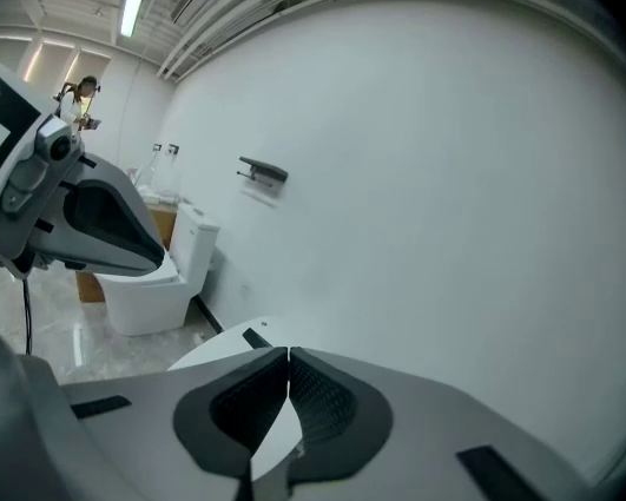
### Camera-to-point at (x=333, y=263) range?
27.3 inches

### what is distance of the point at (x=185, y=157) to the camera
57.7 inches

### Order the point at (x=410, y=312) and the point at (x=132, y=233) by distance to the camera: which is closest?
The point at (x=132, y=233)

